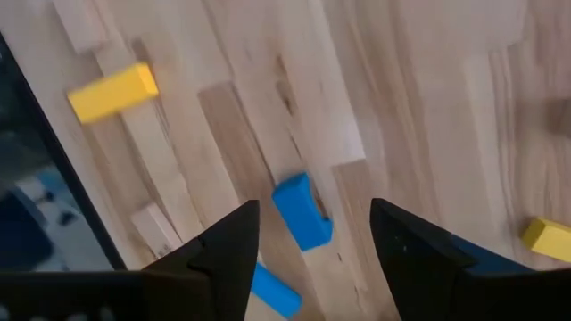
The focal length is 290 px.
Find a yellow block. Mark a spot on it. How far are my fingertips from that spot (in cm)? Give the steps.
Where the fingertips would meet: pixel (319, 211), depth ≈ 10.9 cm
Yellow block: pixel (123, 89), depth ≈ 26.7 cm
Forward = object depth - fingertip depth = 26.7 - 10.9 = 15.8 cm
Right of the fingertips ≈ -16.6 cm
Down from the fingertips ≈ -8.5 cm
Distance = √(forward² + right² + down²) = √(15.8² + (-16.6)² + (-8.5)²) = 24.4 cm
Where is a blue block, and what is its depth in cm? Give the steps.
Pixel: (310, 227)
Edge pixels: (285, 222), (316, 206)
Apparent size = √((316 - 285)² + (222 - 206)²) = 35 px
True size ≈ 3.1 cm
Depth = focal length × true size / apparent size = 290 × 3.1 / 35 = 25.7 cm
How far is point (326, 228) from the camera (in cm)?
25.9
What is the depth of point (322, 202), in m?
0.276
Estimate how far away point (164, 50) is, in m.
0.263
